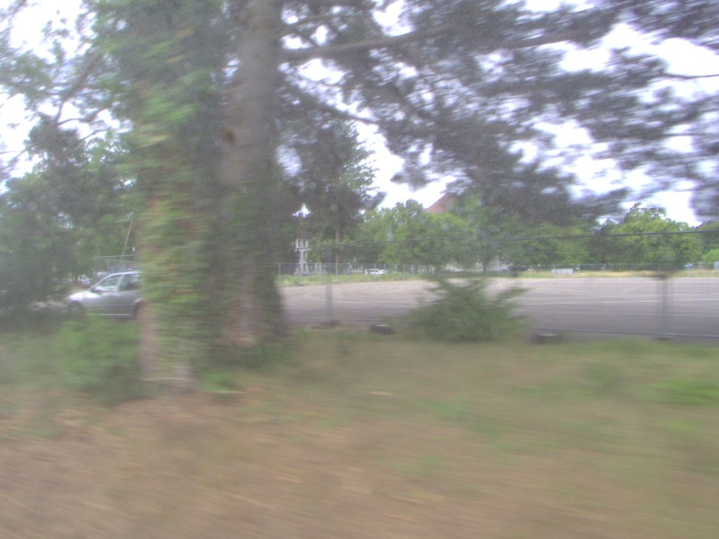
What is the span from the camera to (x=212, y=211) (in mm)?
4948

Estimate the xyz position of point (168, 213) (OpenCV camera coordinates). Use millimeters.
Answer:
(-1642, -470, 4590)

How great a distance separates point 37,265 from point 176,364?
9470 millimetres

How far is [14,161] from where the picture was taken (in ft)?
32.4

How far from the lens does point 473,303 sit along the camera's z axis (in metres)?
10.3

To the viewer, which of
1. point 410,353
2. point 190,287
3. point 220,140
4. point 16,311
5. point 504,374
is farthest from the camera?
point 16,311

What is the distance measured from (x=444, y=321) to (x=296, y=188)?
5.37 meters

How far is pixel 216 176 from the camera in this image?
207 inches

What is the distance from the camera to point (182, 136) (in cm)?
459

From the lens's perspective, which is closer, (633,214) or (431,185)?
(633,214)

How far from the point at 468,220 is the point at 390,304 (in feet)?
34.8

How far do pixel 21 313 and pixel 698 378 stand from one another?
40.7ft

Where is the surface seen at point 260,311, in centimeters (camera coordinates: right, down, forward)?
(-128, 52, 697)

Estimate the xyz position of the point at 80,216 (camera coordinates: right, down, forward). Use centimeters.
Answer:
(-643, -118, 1206)

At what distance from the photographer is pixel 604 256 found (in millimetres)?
9415

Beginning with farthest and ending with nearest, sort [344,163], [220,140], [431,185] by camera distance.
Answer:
[344,163] > [431,185] > [220,140]

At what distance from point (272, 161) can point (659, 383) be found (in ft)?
17.1

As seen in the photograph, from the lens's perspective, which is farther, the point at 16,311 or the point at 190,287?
the point at 16,311

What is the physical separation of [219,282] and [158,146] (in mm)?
1279

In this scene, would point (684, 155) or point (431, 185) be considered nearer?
point (684, 155)

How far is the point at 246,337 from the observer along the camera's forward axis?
6912 mm

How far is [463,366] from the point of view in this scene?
6.64 meters

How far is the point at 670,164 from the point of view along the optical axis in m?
8.26
